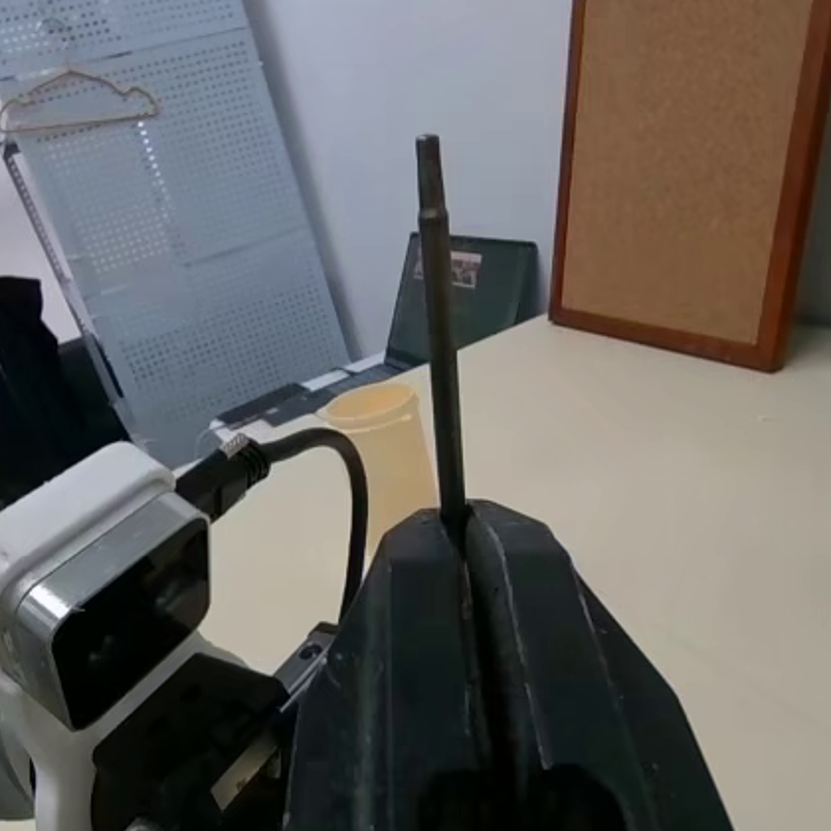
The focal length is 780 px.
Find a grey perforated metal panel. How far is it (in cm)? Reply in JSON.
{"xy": [147, 206], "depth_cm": 138.2}
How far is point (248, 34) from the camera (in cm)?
133.8
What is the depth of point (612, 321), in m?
0.751
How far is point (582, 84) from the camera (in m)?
0.726
